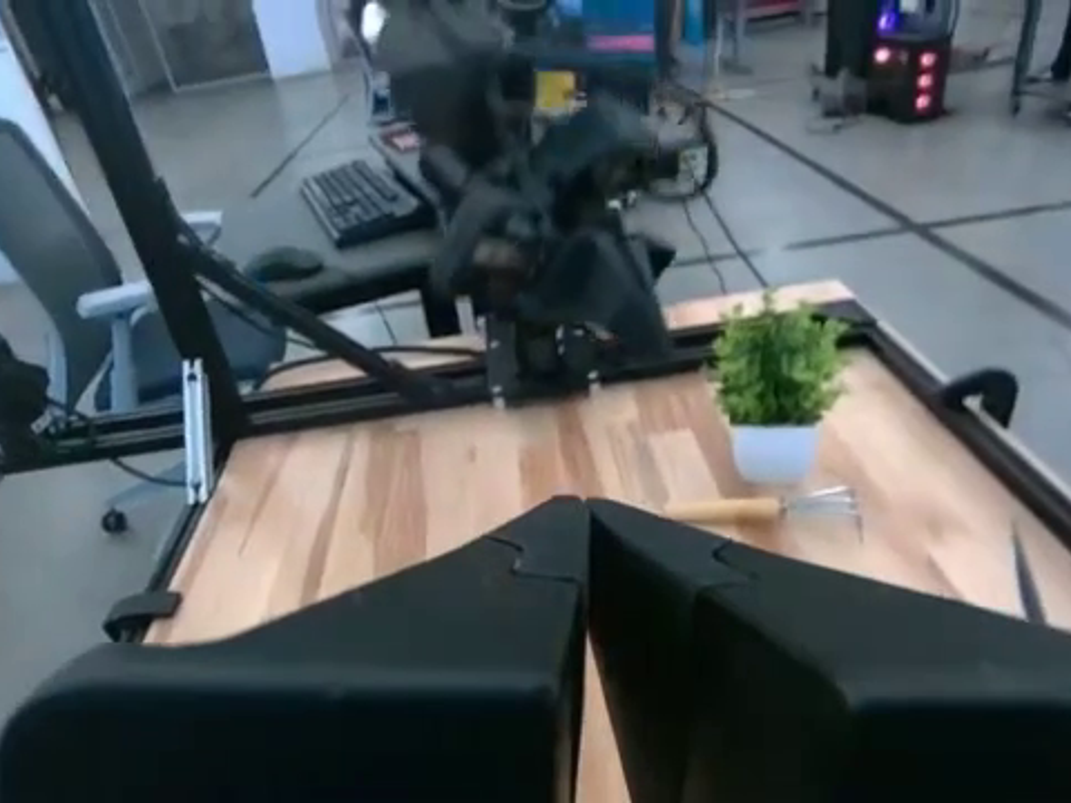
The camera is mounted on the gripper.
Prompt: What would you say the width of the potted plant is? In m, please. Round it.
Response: 0.09

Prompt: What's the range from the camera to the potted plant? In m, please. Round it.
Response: 0.57

